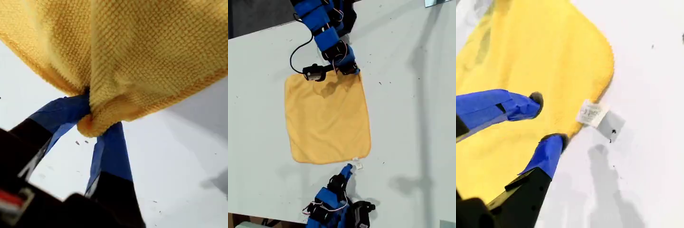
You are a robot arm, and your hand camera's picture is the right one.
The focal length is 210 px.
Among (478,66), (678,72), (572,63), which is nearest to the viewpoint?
(678,72)

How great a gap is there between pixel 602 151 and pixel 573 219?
6.6 centimetres

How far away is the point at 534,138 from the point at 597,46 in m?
0.114

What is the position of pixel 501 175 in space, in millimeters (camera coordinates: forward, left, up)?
(254, 79, -72)

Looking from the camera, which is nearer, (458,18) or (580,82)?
(580,82)

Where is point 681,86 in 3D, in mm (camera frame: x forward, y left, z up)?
(152, -80, 20)

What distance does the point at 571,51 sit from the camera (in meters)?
0.219

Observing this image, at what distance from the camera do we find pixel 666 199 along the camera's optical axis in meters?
0.145

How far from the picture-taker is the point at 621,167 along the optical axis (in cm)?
16.8

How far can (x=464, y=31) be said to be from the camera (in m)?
0.431

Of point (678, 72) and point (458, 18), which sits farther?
point (458, 18)

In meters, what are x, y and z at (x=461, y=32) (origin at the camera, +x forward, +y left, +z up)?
(0.441, 0.219, 0.165)

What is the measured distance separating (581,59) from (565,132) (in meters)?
0.073

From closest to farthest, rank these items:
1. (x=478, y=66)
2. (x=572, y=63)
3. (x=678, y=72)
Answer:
(x=678, y=72) < (x=572, y=63) < (x=478, y=66)

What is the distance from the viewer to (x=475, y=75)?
1.147 ft

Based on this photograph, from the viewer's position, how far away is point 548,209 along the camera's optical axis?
20.8 centimetres

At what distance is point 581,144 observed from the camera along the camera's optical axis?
196 millimetres

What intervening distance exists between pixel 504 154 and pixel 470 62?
0.199 m

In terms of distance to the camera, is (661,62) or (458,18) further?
(458,18)

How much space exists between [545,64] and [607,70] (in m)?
0.082

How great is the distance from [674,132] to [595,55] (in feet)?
0.325

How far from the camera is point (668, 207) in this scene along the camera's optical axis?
0.143 m

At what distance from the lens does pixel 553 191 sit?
20.8 cm
